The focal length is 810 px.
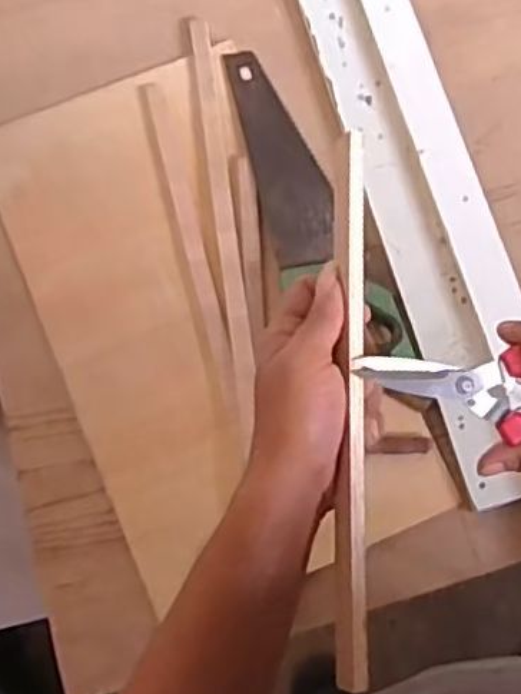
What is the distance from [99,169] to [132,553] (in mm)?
425

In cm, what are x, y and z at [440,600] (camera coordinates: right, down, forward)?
(32.7, 46.1, 140.5)

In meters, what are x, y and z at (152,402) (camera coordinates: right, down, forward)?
(-0.105, 0.060, 0.845)

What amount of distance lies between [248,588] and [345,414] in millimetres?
108

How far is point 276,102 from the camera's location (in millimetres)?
956

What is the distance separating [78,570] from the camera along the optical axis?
0.82 metres

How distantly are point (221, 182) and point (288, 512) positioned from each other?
55.8 cm

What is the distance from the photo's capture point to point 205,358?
86.0 cm

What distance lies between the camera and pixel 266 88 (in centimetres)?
96.1

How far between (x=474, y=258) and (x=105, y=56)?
49.0 centimetres

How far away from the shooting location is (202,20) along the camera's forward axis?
99.5 centimetres

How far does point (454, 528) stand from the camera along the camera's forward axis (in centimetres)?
78.1

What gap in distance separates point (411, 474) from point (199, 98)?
0.48 metres

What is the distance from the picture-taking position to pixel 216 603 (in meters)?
0.42

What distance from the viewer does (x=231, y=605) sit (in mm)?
424

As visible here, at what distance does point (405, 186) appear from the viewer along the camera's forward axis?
881 mm

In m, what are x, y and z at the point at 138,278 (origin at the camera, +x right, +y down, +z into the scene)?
(-0.125, -0.069, 0.901)
